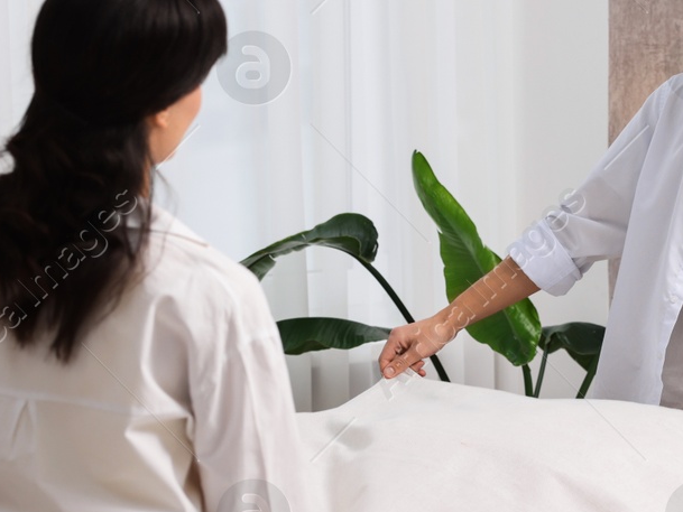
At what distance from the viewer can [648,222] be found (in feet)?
7.76

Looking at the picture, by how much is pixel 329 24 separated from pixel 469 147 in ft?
1.47

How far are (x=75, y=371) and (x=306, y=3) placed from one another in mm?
2034

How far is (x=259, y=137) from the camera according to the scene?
122 inches

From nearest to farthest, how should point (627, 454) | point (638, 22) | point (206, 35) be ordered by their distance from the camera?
1. point (206, 35)
2. point (627, 454)
3. point (638, 22)

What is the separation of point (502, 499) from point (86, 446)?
19.9 inches

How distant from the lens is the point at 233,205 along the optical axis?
3104 mm

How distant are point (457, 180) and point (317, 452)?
1.71 metres

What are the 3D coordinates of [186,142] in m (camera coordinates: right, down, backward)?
(-0.29, -0.21, -3.00)

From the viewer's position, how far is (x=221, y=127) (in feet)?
10.1

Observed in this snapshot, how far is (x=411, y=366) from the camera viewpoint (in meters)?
2.24

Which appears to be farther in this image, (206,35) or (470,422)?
(470,422)

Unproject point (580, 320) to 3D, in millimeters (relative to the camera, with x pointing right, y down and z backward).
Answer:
(538, 146, -3505)

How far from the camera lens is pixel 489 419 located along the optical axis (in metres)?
1.71

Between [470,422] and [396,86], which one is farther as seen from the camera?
[396,86]

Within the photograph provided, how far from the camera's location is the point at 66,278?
1205mm

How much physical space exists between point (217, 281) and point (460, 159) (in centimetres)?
221

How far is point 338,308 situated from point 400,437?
1534 mm

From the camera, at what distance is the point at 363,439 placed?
1.72m

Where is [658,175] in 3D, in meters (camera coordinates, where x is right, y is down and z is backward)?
(0.48, -0.12, -2.36)

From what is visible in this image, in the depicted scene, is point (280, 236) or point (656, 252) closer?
point (656, 252)

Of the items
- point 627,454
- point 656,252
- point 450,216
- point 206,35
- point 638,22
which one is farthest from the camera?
point 638,22

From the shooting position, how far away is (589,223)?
2.46 m
